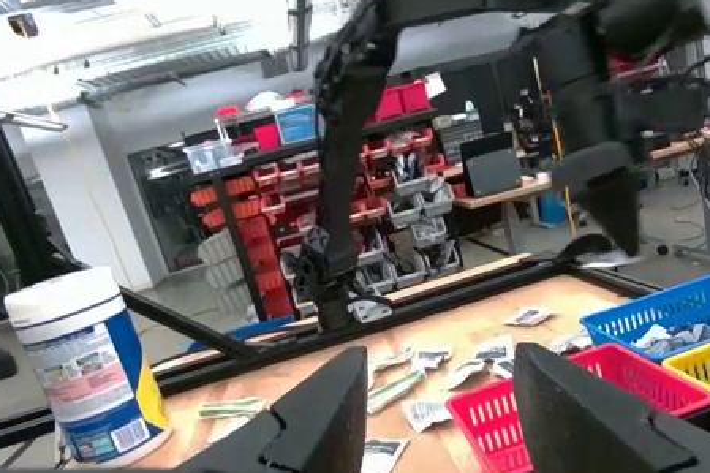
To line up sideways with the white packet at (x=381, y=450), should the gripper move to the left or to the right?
left
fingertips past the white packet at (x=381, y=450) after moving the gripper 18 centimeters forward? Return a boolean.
false
